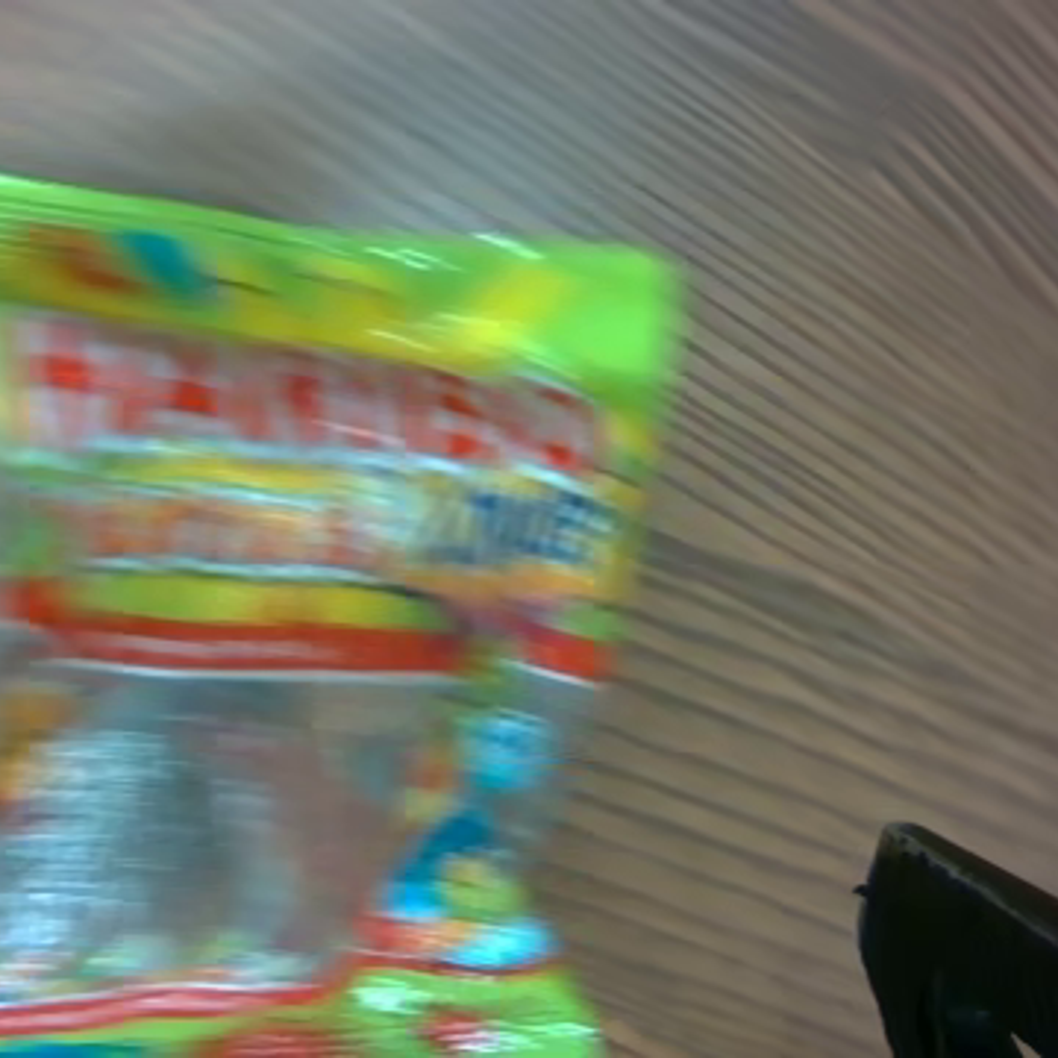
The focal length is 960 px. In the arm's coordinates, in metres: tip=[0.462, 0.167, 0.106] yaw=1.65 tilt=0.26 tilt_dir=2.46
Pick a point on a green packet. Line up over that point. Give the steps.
Green packet: pixel (310, 424)
Spot straight below the gripper: (303, 565)
Offset right in the picture ≈ 0.002 m
Offset up in the picture ≈ 0.030 m
Picture right, in the arm's axes = (cos(yaw), sin(yaw)) = (cos(1.65), sin(1.65)) = (-0.079, 0.997)
Picture up, in the arm's axes = (-sin(yaw), cos(yaw)) = (-0.997, -0.079)
Move = offset right × picture right + offset up × picture up = 0.002 × (-0.079, 0.997) + 0.030 × (-0.997, -0.079) = (-0.030, 0.000) m
Goal = tip + move = (0.462, 0.167) + (-0.030, 0.000) = (0.432, 0.167) m
Distance to move = √((-0.030)² + 0.000²) = 0.030 m
Lined up already (within 0.02 m)? 0.030 ≥ 0.02, so no
